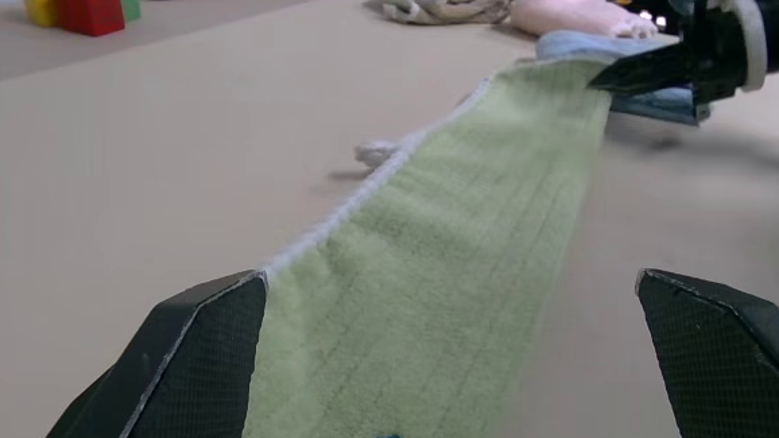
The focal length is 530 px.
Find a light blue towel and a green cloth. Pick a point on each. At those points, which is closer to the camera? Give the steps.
Light blue towel: at (670, 104), depth ≈ 44.2 cm
Green cloth: at (395, 337), depth ≈ 19.5 cm
Depths: 19.5 < 44.2
Closer to the camera: green cloth
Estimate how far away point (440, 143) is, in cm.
33.1
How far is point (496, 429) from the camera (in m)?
0.18
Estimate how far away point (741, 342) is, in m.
0.07
